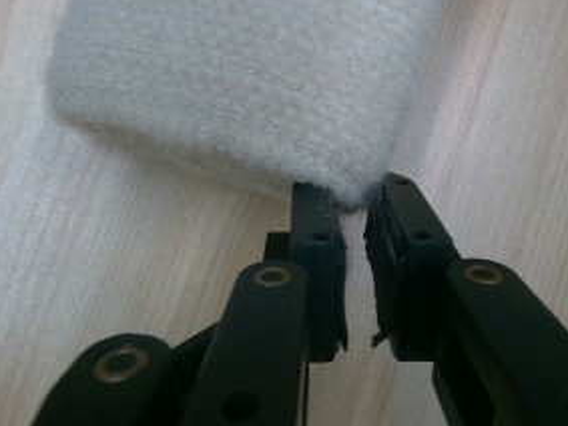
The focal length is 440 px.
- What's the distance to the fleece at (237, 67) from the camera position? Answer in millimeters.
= 102
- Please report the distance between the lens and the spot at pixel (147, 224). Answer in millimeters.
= 120
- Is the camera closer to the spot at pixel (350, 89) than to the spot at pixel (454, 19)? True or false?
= true
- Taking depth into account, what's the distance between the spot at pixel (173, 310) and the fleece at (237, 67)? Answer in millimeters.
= 65
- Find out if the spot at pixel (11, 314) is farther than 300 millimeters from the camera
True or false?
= false
